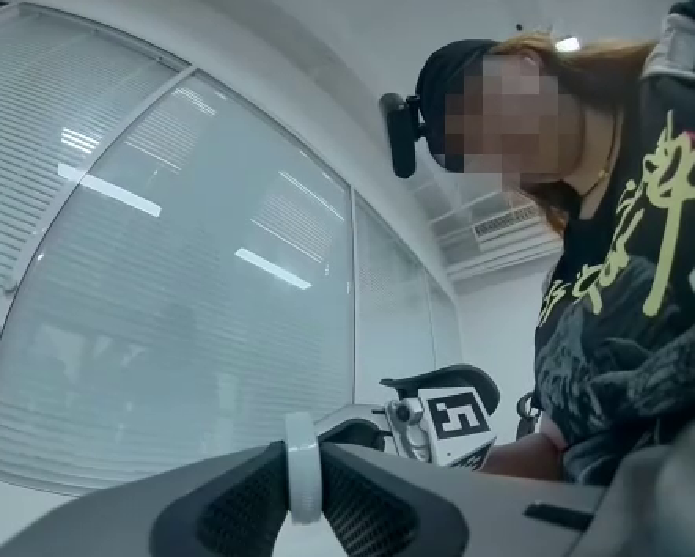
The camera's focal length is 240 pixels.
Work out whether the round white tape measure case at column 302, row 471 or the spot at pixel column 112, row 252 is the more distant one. the spot at pixel column 112, row 252
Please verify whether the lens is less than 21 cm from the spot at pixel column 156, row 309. no
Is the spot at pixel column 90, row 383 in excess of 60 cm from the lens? no
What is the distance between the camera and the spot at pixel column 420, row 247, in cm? 235.6 cm
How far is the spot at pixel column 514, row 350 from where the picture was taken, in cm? 242.9 cm
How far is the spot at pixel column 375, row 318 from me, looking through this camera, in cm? 121.4 cm
